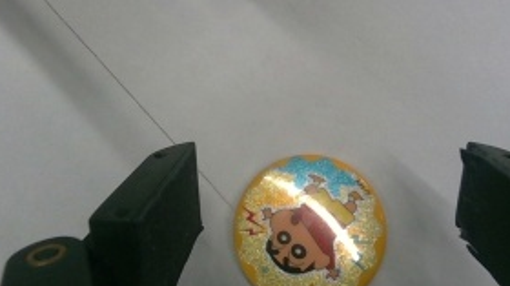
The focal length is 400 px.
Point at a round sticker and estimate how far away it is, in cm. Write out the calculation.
Location: (310, 224)
Endpoints: (235, 232), (385, 232)
Apparent size = 385 - 235 = 150 px
True size ≈ 4.2 cm
Depth = focal length * true size / apparent size = 400 * 4.2 / 150 = 11.2 cm
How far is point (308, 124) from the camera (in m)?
0.126
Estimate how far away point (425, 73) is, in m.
0.131
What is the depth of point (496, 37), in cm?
13.4
